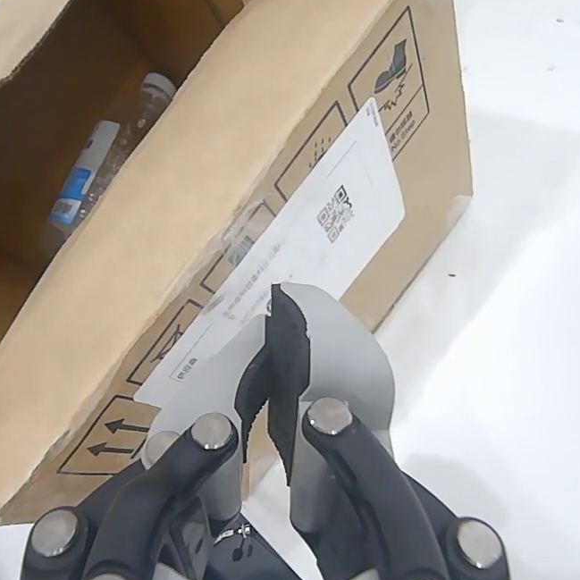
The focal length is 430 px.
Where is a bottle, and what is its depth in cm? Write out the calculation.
Pixel: (111, 142)
Endpoints: (42, 238), (162, 75)
Apparent size = √((162 − 42)² + (238 − 75)²) = 202 px
Real size ≈ 16.8 cm
Depth = focal length × real size ÷ apparent size = 430 × 16.8 ÷ 202 = 35.8 cm
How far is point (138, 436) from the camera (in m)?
0.151
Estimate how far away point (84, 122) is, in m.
0.347
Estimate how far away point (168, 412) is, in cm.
9.3
